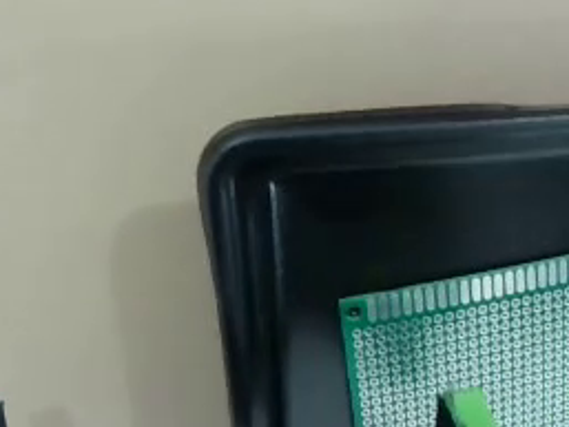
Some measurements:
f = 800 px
1. Estimate the camera's range to the spot at [47, 286]. (Unit: centimetres)
16.1 centimetres.
2. Please estimate how far the spot at [545, 100] lies from the spot at [16, 244]. (Unit: centimetres)
11.3 centimetres.
3. How far is the spot at [397, 293] from me, looking through this camera in centimetres?
16.7 centimetres.
4. Please compare the spot at [242, 248] and the spot at [16, 244] and say which is nearer to the camera.
The spot at [242, 248].
5. what's the real distance the spot at [47, 286] to the spot at [280, 377]
(Unit: centimetres)
5.3 centimetres.
6. Say how far the spot at [242, 248] is from the spot at [397, 293]. (Unit: centimetres)
5.0 centimetres.
7. I'd like the distance from the camera to the spot at [280, 377]. (Unit: centimetres)
16.9 centimetres.
8. Depth to the spot at [545, 100], please. (Unit: centimetres)
15.8 centimetres.
